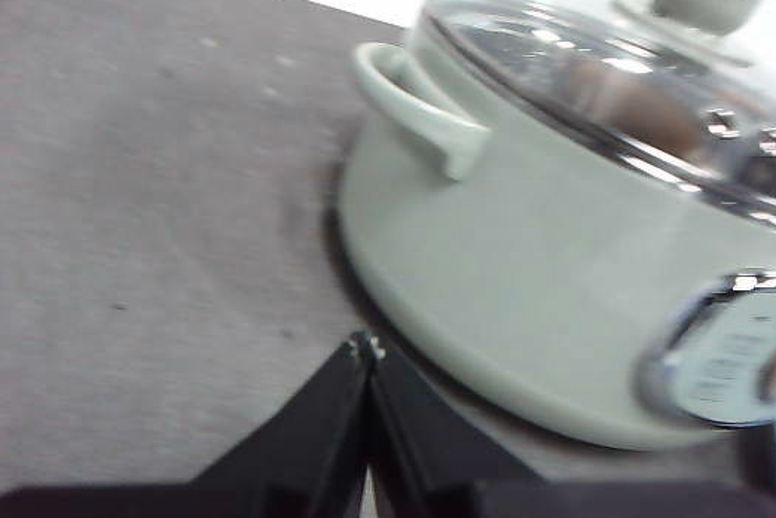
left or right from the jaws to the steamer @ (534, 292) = Right.
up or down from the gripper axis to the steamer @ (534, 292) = Down.
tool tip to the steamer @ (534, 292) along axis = 11.7 cm.
